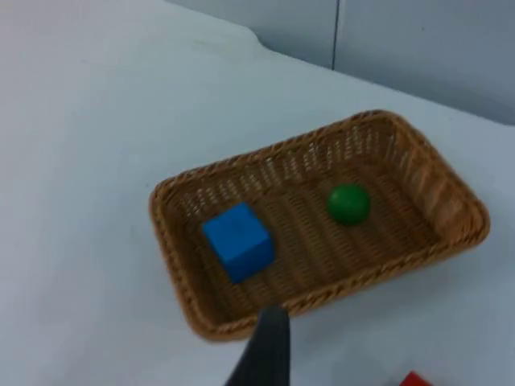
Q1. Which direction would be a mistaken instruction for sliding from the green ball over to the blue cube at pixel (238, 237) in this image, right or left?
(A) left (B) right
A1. B

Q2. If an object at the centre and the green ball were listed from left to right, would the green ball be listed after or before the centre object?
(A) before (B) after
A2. B

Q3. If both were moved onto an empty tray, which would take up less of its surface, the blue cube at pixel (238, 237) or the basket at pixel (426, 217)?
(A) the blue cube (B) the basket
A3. A

